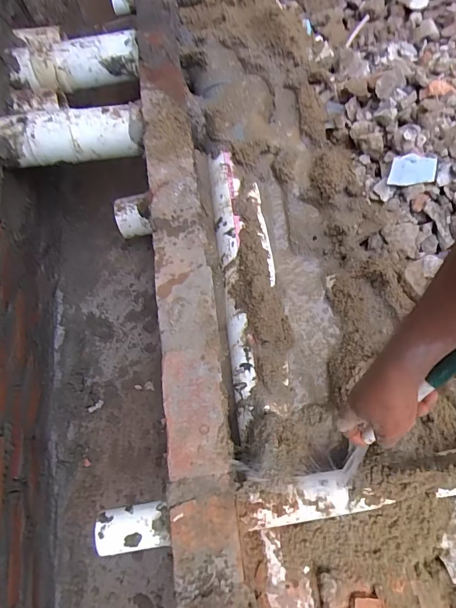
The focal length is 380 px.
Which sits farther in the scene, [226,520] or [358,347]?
[358,347]

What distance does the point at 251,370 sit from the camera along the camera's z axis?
2.224 feet

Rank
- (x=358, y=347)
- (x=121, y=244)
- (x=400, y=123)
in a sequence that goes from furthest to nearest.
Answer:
(x=121, y=244) → (x=400, y=123) → (x=358, y=347)

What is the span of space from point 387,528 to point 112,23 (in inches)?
73.39

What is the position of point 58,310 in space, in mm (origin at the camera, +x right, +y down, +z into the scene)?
(-493, 19, 1104)

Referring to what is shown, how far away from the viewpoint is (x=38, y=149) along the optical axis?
2.768ft

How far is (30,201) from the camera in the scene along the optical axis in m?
0.998

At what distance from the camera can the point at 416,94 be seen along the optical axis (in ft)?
2.469

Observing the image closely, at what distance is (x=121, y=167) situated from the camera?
1175 mm

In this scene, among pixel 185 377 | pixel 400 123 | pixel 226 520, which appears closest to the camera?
pixel 226 520

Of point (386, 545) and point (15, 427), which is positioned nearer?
point (386, 545)

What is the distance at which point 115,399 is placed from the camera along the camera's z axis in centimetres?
102.3

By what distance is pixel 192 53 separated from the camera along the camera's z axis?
2.929 feet

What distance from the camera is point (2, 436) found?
0.763 meters

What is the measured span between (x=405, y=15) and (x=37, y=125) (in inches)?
35.64

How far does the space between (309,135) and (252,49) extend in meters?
0.276

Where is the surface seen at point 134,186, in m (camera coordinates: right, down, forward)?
(-0.302, -0.384, 1.215)

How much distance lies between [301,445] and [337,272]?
0.330 m

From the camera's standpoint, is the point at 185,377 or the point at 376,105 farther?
the point at 376,105

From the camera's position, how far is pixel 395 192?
72.5cm

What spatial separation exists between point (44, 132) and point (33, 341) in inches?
19.16

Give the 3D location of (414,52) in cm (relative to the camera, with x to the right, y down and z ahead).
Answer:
(42.3, -57.1, 84.0)

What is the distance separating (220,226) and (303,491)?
50.2 centimetres
